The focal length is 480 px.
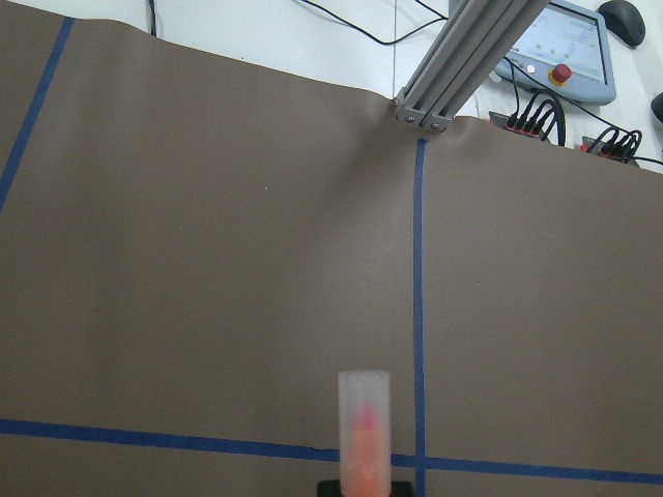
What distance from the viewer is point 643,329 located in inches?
22.35

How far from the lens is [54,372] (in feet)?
1.254

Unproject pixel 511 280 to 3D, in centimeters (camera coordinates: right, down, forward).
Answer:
(20.1, 3.3, 53.8)

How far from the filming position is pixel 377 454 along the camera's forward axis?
223 mm

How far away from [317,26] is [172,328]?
0.535 m

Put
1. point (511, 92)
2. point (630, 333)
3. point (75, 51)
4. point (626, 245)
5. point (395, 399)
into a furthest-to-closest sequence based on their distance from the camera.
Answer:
point (511, 92) > point (626, 245) > point (630, 333) > point (75, 51) > point (395, 399)

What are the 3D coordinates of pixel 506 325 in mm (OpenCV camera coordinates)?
(187, 80, 516)

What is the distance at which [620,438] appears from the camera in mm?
506

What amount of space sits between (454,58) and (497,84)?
1.195 ft

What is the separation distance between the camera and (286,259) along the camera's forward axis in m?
0.472

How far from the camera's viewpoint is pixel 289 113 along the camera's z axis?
533 millimetres

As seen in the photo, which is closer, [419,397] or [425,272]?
[419,397]

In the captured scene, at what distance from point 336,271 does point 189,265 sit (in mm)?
142

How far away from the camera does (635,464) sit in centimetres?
50.0

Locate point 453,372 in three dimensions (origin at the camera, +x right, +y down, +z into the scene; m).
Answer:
(0.121, 0.121, 0.479)

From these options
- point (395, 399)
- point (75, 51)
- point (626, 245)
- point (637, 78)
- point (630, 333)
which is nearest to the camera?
point (395, 399)

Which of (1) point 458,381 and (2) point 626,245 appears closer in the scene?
(1) point 458,381

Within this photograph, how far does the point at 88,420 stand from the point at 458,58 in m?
0.467

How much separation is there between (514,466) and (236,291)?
12.38 inches

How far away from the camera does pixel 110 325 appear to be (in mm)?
406

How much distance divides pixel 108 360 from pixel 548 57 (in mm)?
816

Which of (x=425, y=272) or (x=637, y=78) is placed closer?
(x=425, y=272)

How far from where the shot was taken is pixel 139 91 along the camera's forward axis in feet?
1.612
